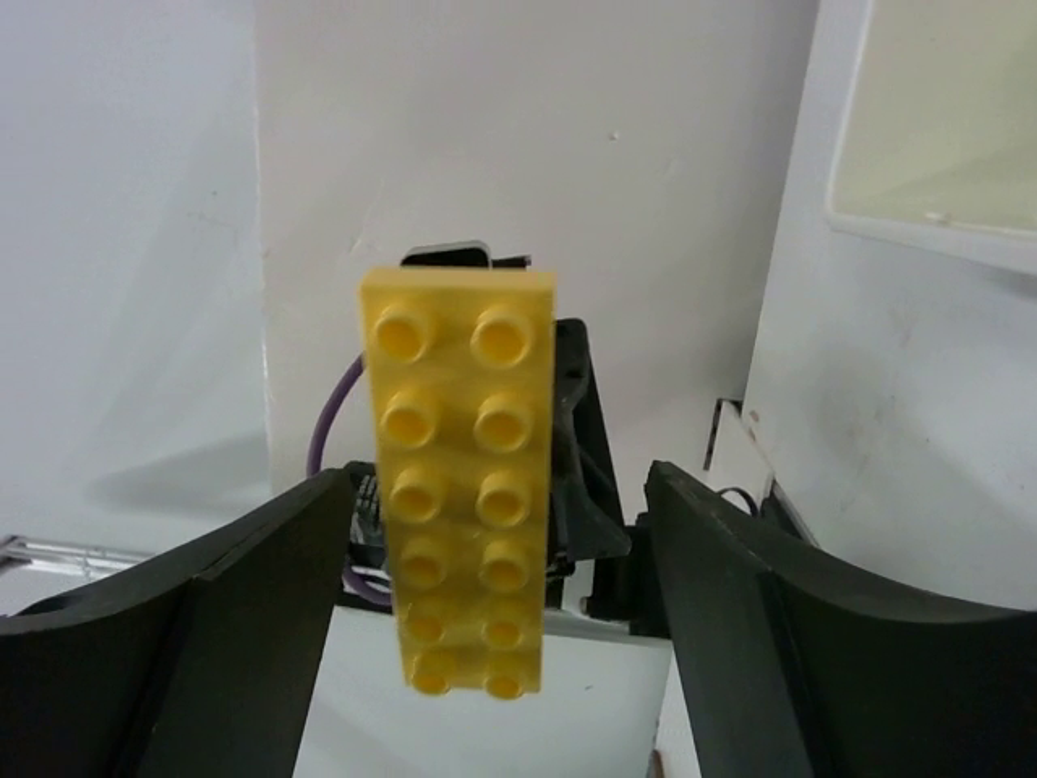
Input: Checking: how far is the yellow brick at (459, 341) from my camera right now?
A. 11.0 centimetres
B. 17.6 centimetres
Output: A.
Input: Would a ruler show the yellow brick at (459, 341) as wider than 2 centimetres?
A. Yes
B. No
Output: A.
